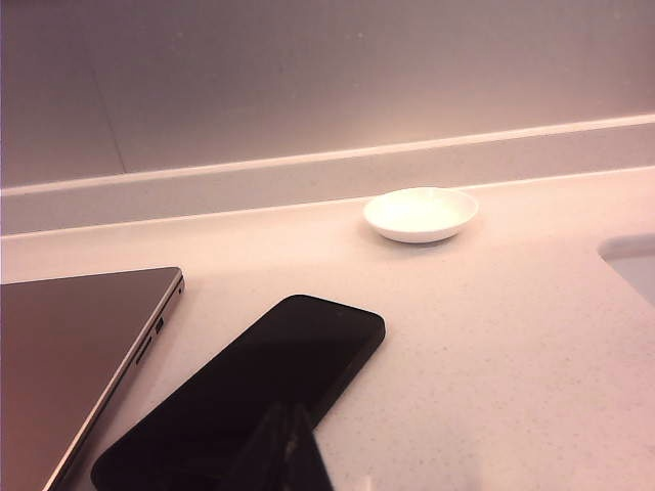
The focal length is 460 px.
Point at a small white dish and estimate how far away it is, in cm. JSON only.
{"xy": [421, 214], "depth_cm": 44.6}
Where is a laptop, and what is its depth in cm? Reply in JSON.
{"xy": [72, 348], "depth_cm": 28.6}
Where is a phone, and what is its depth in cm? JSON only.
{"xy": [256, 394], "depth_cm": 24.9}
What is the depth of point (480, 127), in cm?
50.2
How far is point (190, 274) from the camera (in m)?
0.404
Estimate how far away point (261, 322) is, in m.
0.307
